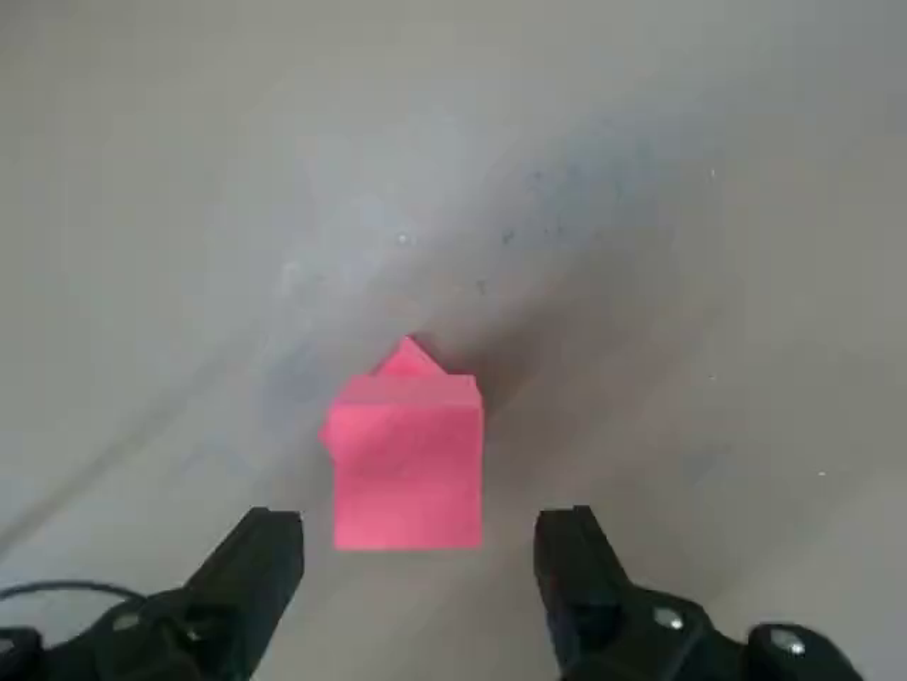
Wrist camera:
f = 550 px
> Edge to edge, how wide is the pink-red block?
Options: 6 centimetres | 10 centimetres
6 centimetres
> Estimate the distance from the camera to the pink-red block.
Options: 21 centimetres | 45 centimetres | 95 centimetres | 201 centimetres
21 centimetres
